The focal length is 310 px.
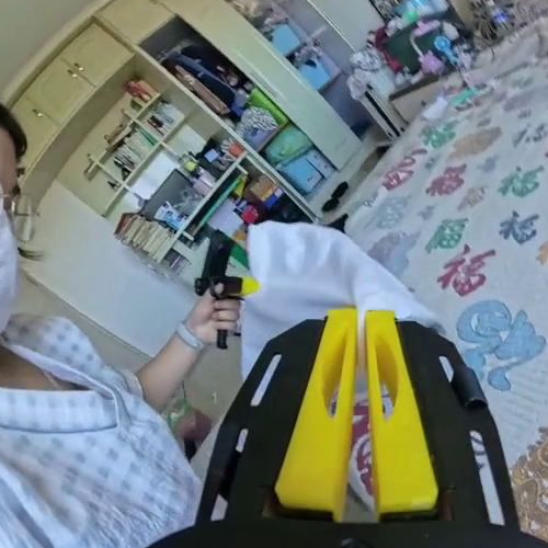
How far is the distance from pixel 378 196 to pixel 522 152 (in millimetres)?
547

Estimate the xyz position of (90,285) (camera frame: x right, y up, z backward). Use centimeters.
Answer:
(-214.8, -6.5, -336.3)

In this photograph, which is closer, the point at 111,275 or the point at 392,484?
the point at 392,484

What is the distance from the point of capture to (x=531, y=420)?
0.282 m

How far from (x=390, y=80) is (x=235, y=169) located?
1663mm

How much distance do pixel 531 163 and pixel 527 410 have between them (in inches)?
24.76

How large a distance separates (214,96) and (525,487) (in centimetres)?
346.5

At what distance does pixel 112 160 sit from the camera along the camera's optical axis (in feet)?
10.448

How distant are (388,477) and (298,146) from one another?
3430 millimetres

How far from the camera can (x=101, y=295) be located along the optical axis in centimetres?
341.4

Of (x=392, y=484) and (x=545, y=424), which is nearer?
(x=392, y=484)

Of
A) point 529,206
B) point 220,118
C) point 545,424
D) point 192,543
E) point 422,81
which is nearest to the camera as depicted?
point 192,543

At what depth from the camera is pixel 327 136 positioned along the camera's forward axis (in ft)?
10.434

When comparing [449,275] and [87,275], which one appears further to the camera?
[87,275]

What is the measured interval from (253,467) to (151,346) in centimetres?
397.4

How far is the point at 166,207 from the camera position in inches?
126.38

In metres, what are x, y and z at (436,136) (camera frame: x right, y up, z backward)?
(0.623, 0.587, -1.084)

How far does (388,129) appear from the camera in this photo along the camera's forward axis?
255.0cm

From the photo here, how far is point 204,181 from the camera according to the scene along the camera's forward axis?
2.991 meters

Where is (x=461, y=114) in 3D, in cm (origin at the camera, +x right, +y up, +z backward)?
(76.2, 73.5, -109.3)

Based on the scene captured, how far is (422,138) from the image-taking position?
1178 millimetres

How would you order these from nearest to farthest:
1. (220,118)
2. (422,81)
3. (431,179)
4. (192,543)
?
(192,543) < (431,179) < (422,81) < (220,118)

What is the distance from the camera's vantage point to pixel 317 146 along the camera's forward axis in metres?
3.164
